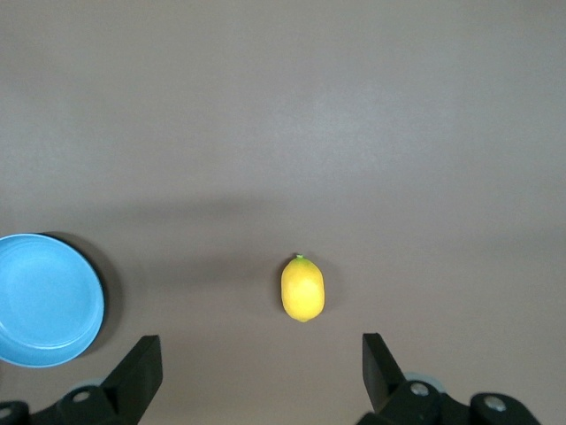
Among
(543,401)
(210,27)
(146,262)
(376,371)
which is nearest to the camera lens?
(376,371)

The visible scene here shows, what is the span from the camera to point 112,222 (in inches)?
19.45

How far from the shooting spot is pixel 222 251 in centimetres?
50.2

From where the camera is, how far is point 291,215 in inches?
19.52

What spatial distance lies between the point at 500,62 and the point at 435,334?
0.404 meters

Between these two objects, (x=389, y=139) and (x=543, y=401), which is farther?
(x=543, y=401)

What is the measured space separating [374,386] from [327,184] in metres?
0.377

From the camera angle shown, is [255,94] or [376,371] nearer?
[376,371]

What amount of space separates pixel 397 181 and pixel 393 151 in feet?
0.138

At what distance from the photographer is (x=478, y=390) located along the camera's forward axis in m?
0.536

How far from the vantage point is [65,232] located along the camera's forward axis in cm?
49.5

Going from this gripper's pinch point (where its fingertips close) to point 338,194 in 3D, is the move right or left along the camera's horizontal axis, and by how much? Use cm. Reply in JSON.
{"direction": "right", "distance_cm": 8.7}

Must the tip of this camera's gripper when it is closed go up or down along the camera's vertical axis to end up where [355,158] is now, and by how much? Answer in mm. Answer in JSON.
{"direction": "up", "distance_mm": 139}

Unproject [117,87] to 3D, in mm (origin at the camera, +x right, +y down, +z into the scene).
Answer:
(-232, -175, 469)

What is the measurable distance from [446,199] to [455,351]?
0.237m

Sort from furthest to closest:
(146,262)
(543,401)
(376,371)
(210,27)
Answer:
(543,401) > (146,262) > (210,27) > (376,371)

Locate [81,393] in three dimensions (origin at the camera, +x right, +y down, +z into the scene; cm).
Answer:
(-6.2, 5.5, 10.3)

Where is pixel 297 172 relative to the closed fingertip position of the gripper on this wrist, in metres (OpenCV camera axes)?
(0.029, -0.119, 0.324)

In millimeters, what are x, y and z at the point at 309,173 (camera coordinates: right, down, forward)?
(35, -57, 488)

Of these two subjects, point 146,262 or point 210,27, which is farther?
point 146,262

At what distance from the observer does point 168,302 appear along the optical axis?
0.511 meters

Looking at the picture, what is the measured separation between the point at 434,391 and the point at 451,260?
1.483 ft

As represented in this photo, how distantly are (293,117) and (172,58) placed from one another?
182 millimetres

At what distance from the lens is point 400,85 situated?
0.473 meters

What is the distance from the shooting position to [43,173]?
483 millimetres

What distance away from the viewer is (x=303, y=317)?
0.461 meters

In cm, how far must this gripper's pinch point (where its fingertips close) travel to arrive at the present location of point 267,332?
37.6
